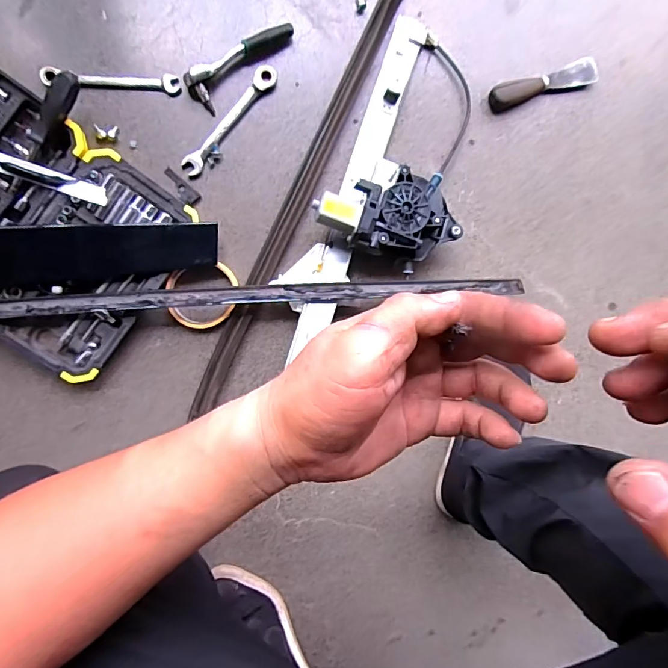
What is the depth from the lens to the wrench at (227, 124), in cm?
55.5
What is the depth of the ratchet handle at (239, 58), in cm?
54.4
